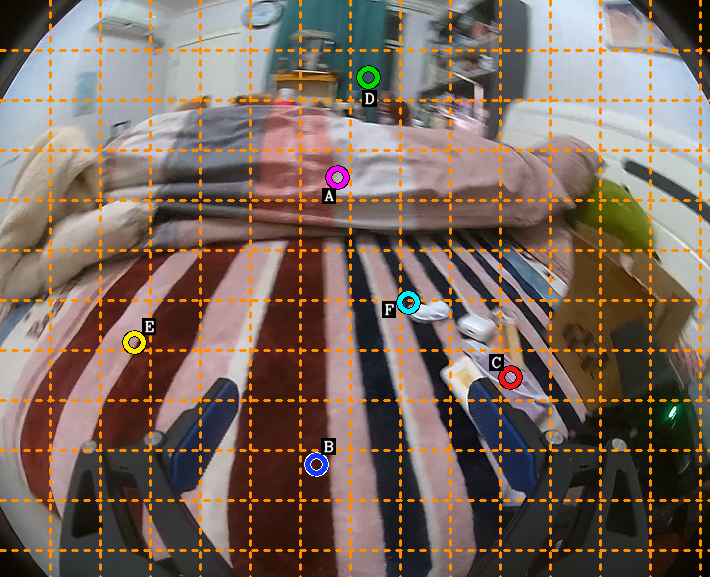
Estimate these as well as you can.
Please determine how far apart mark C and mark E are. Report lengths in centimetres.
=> 39.9
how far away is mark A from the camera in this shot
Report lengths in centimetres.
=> 50.1
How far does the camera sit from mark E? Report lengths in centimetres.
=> 23.4
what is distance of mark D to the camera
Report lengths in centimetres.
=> 206.7
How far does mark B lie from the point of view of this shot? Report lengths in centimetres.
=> 17.5
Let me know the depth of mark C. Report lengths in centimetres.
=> 21.8
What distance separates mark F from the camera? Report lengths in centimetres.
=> 37.1
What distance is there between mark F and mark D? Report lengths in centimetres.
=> 282.3
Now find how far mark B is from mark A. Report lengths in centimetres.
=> 49.0
